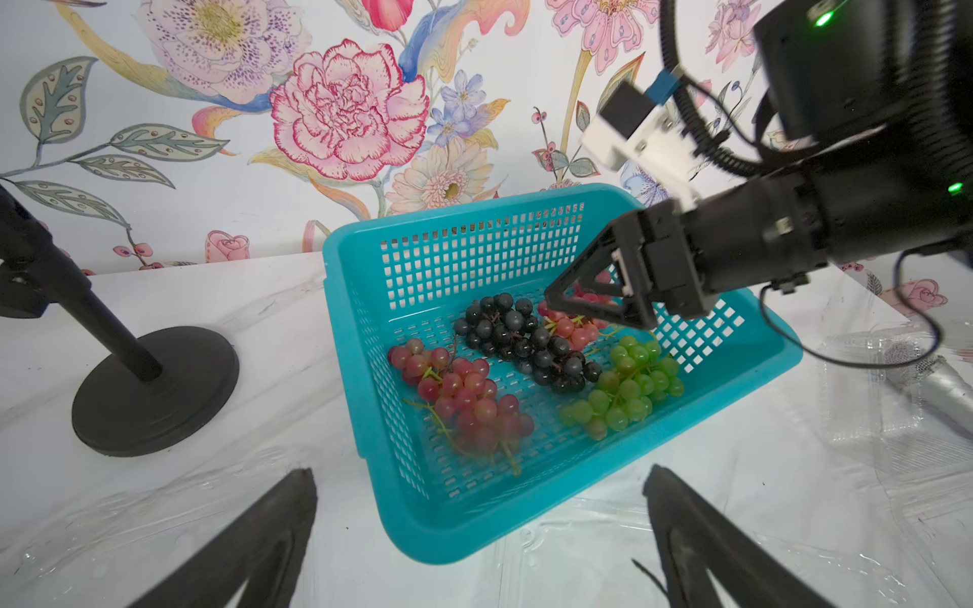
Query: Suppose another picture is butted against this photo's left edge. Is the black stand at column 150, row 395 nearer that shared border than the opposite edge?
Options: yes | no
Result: yes
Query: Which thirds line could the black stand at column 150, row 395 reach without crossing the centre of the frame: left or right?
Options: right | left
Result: left
